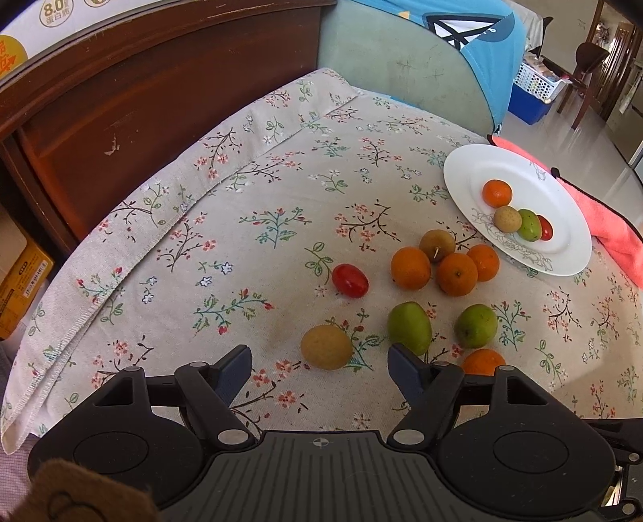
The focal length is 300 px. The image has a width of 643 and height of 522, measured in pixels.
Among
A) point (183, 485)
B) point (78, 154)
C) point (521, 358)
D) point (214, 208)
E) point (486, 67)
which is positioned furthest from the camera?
point (486, 67)

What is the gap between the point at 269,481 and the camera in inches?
1.86

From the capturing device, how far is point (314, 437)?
61 mm

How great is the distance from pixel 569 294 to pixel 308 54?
1.586ft

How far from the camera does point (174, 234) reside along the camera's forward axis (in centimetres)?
24.0

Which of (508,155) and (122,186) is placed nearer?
(122,186)

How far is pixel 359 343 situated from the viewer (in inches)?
7.77

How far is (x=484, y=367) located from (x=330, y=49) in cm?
51.4

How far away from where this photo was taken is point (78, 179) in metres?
0.166

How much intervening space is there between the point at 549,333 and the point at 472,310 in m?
0.103

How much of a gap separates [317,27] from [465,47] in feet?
0.752

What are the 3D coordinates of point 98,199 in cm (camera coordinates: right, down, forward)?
(-18.7, -6.5, 19.4)

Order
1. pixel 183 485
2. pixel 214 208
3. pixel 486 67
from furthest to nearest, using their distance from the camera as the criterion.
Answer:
1. pixel 486 67
2. pixel 214 208
3. pixel 183 485

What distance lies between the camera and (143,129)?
20.3 centimetres

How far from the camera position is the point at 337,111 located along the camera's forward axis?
388 millimetres

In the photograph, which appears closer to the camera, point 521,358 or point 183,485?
point 183,485

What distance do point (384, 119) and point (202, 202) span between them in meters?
0.282

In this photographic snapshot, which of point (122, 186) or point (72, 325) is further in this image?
point (122, 186)

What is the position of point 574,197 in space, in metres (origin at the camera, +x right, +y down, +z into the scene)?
(0.348, -0.111, 0.295)

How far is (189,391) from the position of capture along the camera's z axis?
7.9cm

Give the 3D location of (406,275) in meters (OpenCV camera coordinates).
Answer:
(0.059, -0.002, 0.206)

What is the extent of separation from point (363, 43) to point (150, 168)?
385 mm

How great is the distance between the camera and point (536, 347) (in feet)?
0.657
